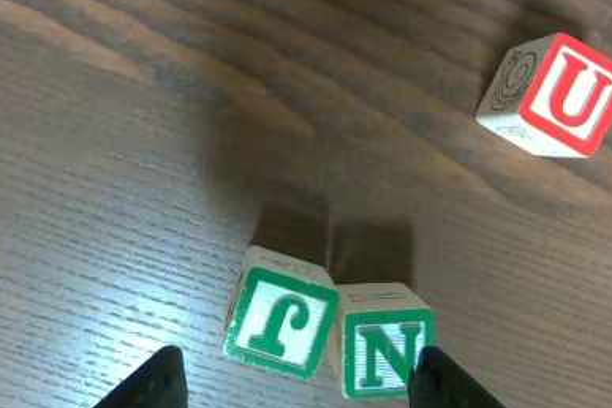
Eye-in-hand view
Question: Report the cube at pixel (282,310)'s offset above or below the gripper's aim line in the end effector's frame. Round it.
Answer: Down 3cm

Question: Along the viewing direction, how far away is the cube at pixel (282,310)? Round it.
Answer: 16cm

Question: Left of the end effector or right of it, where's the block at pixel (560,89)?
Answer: Right

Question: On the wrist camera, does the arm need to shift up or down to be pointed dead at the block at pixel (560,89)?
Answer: Up

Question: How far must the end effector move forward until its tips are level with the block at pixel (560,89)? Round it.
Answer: 9cm

